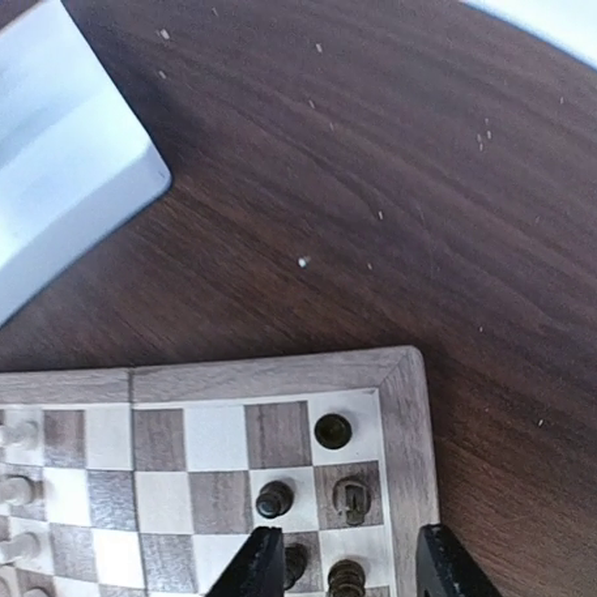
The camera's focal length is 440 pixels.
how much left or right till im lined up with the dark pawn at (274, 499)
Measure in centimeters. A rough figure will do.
Left by 3 cm

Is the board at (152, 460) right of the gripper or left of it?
Left

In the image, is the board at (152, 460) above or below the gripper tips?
Above

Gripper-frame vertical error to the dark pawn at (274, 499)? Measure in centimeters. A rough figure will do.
Down by 6 cm

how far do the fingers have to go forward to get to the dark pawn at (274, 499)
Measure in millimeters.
About 70 mm

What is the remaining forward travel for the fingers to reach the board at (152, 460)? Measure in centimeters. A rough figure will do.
About 8 cm

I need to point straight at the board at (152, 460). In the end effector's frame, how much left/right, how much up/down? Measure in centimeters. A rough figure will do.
Left by 9 cm / down by 6 cm

